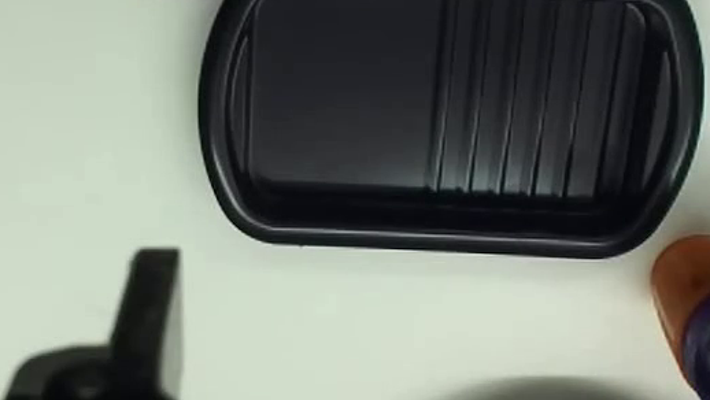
Operator: How far does the spot at pixel 580,306 lie from the point of view of this shot? Round it.
Robot: 60 cm
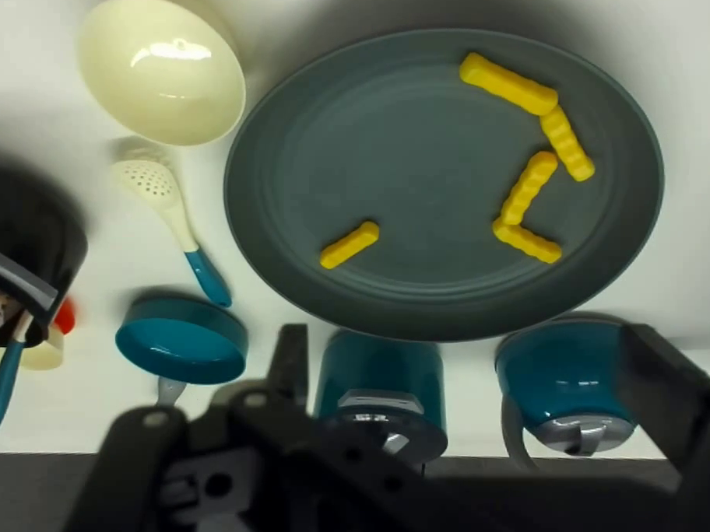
Operator: How far does the spot at pixel 416,122 lie from the point of view of this shot? Round it.
Robot: 33 cm
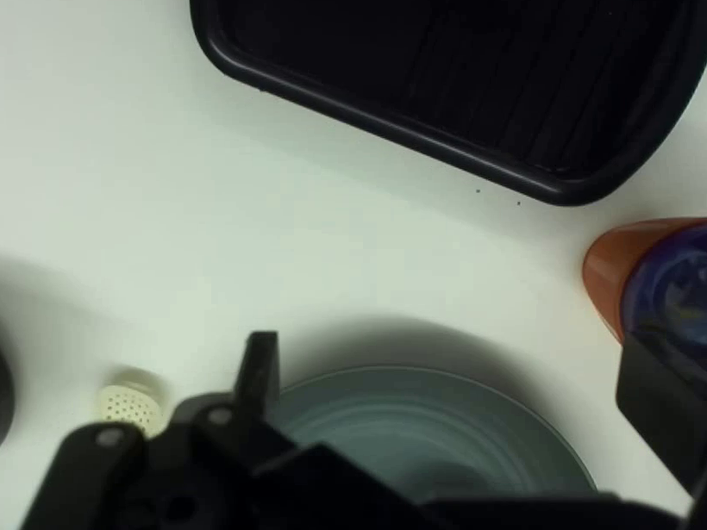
Operator: How far does the plate at 399,420 lie from the point of view of this shot? Round it.
Robot: 37 cm
